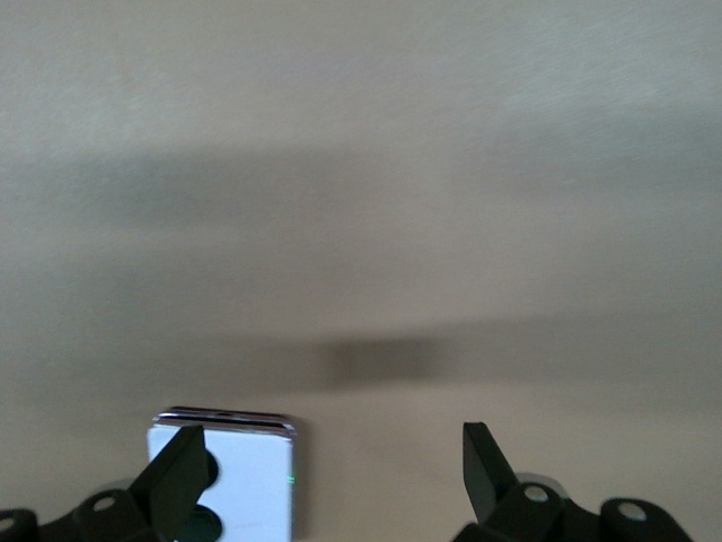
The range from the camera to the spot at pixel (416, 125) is 18 centimetres.
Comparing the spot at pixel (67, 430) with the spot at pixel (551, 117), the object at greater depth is the spot at pixel (67, 430).
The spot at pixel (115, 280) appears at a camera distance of 21 centimetres.
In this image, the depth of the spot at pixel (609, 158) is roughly 18 centimetres.
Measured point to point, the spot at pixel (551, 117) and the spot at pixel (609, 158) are 3 centimetres apart.
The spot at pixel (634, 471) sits 23 centimetres from the camera.
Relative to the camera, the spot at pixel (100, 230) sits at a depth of 20 centimetres.
